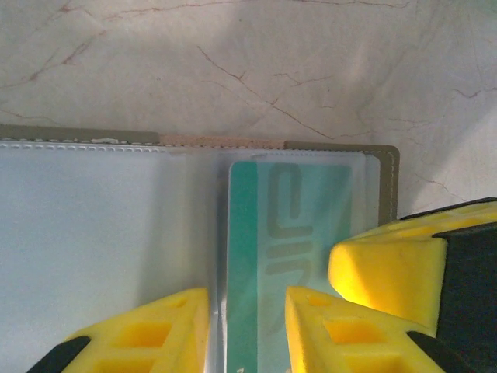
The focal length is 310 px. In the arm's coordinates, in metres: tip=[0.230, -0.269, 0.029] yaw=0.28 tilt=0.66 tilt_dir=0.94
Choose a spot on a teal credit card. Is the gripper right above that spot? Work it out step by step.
Teal credit card: pixel (299, 225)
Where the gripper would land: (246, 303)
Offset right in the picture ≈ 0.021 m
Offset up in the picture ≈ 0.022 m
Picture right, in the arm's axes = (cos(yaw), sin(yaw)) = (cos(0.28), sin(0.28)) = (0.961, 0.276)
Picture up, in the arm's axes = (-sin(yaw), cos(yaw)) = (-0.276, 0.961)
Move = offset right × picture right + offset up × picture up = 0.021 × (0.961, 0.276) + 0.022 × (-0.276, 0.961) = (0.014, 0.027) m
Target = tip + move = (0.230, -0.269) + (0.014, 0.027) = (0.244, -0.242) m
Length of the move = √(0.014² + 0.027²) = 0.030 m
Lined up (within 0.02 m)? 0.030 ≥ 0.02, so no
